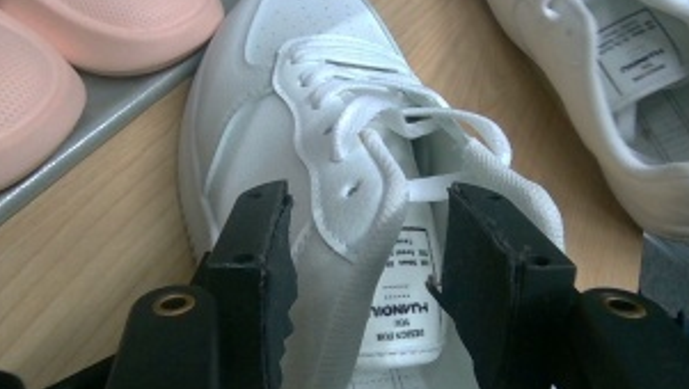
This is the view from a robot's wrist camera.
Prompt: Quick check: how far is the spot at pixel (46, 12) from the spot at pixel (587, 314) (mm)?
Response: 224 mm

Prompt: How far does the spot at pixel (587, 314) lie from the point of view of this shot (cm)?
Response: 6.9 cm

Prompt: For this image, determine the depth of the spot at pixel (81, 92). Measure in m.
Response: 0.194 m

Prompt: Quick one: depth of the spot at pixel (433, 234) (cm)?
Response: 16.9 cm

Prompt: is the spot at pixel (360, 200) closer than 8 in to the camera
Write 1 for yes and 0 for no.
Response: 1

